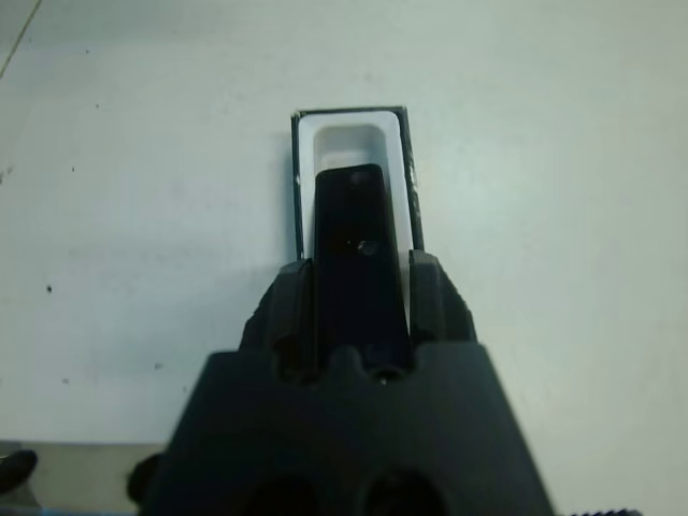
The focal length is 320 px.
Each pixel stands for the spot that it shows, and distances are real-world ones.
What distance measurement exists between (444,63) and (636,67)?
11.5 cm

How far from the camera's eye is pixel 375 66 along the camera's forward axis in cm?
16.6

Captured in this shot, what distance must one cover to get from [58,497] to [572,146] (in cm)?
27.4

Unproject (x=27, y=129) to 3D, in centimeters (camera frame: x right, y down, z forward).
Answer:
(-15.7, -7.0, 14.7)

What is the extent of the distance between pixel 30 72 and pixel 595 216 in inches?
11.55

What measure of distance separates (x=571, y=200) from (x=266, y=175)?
14.9 centimetres

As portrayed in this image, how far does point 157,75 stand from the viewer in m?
0.157

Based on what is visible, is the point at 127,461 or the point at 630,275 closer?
the point at 127,461

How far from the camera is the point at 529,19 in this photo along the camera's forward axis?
179 mm

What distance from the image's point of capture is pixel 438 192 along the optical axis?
15.5 cm

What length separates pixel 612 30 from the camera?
18.1 cm

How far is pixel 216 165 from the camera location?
0.490 feet

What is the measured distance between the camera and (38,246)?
0.448 feet

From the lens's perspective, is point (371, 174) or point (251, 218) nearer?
point (371, 174)

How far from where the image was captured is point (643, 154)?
0.165 metres

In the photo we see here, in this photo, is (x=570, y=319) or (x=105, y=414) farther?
(x=570, y=319)

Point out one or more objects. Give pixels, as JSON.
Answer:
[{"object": "tray", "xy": [349, 143]}]

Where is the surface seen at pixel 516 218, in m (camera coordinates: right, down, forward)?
(0.078, -0.028, 0.154)
